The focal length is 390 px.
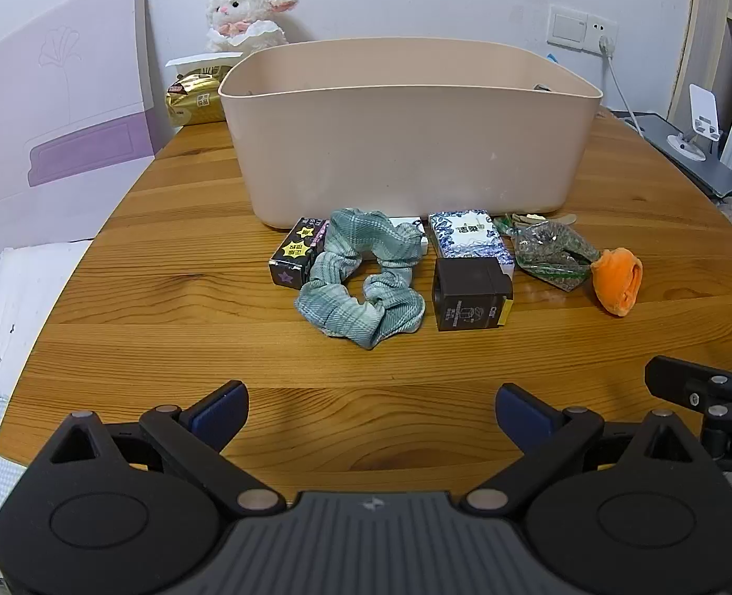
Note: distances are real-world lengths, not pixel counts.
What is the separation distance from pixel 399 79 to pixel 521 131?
8.03 inches

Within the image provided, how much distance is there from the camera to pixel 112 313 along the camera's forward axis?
25.1 cm

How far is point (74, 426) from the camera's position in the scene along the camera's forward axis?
0.074 meters

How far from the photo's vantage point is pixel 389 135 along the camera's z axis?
236 millimetres

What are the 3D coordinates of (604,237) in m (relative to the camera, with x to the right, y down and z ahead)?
(0.210, -0.053, 0.298)

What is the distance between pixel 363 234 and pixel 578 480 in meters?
0.195

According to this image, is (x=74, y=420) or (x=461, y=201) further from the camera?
(x=461, y=201)

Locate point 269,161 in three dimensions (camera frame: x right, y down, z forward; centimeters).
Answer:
(-6.5, -9.1, 24.9)

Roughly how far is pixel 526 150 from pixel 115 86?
71.7 centimetres

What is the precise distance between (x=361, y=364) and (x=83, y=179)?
78.9cm

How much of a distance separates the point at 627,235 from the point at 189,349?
370mm

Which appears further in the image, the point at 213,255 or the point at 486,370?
the point at 213,255

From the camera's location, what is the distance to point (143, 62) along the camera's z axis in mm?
548

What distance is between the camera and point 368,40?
0.351m

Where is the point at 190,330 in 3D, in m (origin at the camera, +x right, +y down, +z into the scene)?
(-0.116, 0.022, 0.240)

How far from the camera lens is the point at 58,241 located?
73.3 cm

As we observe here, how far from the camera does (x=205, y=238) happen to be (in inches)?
12.11

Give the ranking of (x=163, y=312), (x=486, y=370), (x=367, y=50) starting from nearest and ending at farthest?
(x=486, y=370)
(x=163, y=312)
(x=367, y=50)

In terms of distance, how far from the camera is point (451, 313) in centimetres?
22.4

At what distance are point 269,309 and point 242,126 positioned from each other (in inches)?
4.82

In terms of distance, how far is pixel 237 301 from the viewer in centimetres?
25.7

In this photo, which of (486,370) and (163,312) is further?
(163,312)

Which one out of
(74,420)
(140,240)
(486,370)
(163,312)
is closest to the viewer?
(74,420)
